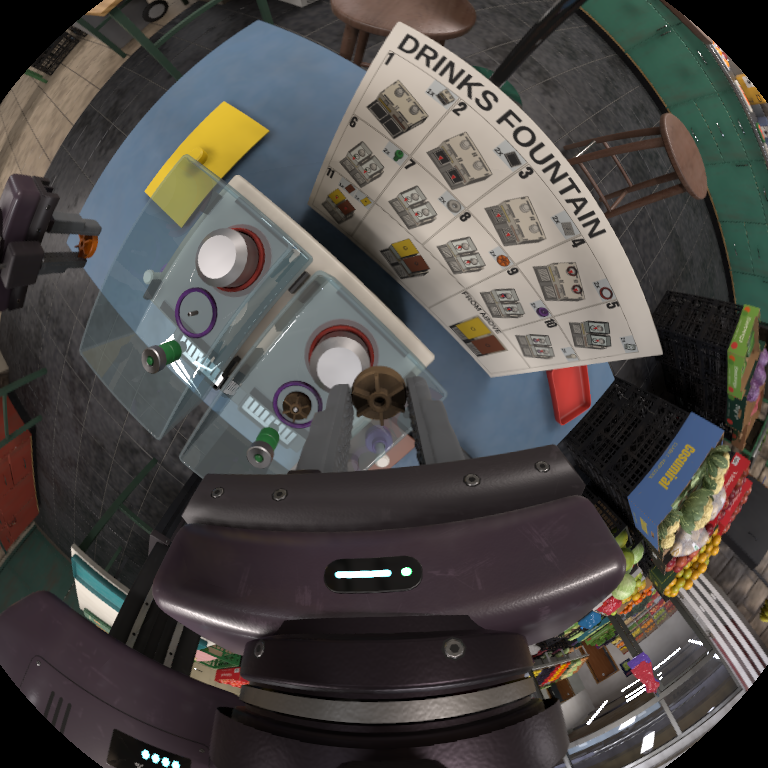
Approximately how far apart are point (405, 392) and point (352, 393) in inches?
1.17

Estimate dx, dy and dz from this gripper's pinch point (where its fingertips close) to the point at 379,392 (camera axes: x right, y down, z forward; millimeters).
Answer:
(0, -2, -11)

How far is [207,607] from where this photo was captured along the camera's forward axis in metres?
0.038

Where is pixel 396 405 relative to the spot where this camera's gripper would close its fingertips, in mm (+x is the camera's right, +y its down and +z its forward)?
(10, 5, -5)

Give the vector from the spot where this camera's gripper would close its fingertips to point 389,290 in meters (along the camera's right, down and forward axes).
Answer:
(0.011, -0.151, 0.263)

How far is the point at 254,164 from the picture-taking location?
1.088 feet

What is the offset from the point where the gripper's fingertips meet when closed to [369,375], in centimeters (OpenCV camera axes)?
(-0.5, -1.1, -0.9)

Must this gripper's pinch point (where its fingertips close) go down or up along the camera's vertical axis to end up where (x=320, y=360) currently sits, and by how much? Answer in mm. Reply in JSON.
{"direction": "up", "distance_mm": 27}

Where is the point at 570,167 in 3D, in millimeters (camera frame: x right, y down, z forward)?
(151, -175, 150)

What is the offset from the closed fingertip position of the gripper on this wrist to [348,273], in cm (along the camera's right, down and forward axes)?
(-3.3, -11.9, 11.1)

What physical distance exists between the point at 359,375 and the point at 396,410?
2.8 cm

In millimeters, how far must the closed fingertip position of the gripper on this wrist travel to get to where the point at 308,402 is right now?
154

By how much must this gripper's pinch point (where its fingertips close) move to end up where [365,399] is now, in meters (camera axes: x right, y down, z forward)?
(-0.008, 0.002, -0.003)

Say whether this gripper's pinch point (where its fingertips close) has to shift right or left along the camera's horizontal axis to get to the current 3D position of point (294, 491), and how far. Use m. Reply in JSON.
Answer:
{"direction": "left", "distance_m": 0.021}

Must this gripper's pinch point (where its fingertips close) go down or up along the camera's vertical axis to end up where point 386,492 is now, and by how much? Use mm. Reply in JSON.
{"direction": "down", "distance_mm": 20}

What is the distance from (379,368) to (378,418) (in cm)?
3.0

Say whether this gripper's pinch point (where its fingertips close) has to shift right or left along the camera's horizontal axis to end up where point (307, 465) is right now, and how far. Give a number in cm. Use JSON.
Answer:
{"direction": "left", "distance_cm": 2.5}

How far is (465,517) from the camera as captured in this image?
0.059m

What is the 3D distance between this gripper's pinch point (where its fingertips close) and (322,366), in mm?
103

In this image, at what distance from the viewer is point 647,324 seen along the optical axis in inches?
8.20
